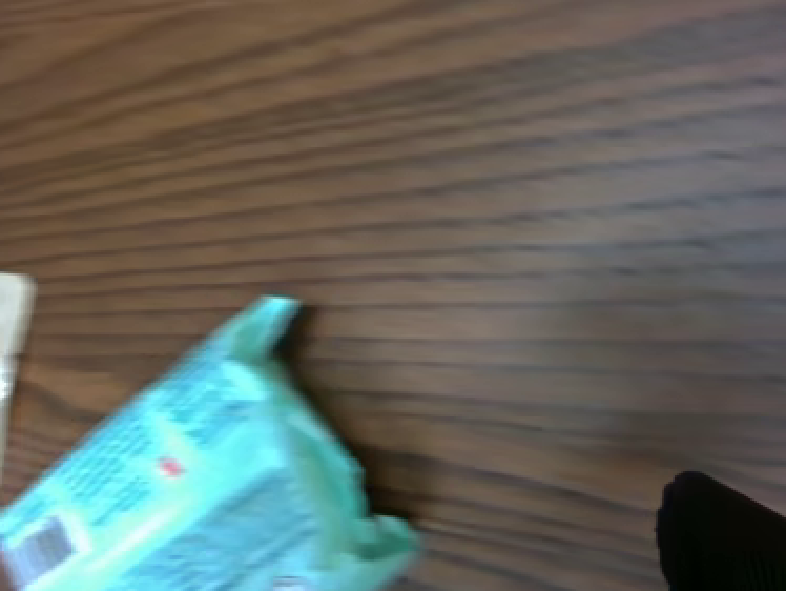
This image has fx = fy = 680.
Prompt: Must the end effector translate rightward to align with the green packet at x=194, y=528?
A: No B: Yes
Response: A

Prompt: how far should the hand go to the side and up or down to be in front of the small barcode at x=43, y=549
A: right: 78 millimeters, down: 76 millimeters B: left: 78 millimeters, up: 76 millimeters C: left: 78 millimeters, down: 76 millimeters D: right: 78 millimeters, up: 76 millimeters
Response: C

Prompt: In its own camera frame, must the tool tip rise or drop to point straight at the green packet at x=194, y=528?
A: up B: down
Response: B

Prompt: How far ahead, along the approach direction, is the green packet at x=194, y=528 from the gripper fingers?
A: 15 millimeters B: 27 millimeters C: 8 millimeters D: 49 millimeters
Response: D

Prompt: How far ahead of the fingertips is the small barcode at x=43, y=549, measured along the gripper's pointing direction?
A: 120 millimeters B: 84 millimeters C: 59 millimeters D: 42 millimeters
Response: C

